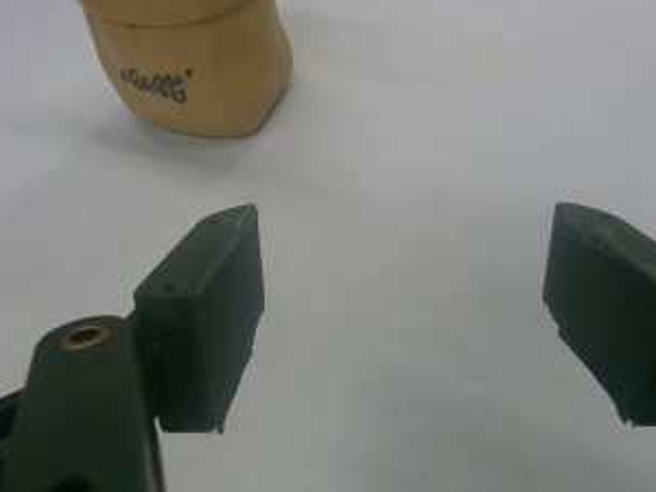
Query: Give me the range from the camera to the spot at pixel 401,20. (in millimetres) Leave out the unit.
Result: 270
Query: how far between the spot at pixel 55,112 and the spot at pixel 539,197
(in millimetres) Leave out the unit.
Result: 245
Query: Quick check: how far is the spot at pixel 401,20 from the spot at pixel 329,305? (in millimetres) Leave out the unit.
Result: 185
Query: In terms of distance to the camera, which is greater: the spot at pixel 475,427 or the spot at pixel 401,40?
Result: spot at pixel 401,40
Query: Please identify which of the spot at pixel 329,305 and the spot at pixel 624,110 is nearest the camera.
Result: spot at pixel 329,305
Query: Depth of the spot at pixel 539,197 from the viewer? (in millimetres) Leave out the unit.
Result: 184
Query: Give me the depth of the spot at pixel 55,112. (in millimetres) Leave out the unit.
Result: 261
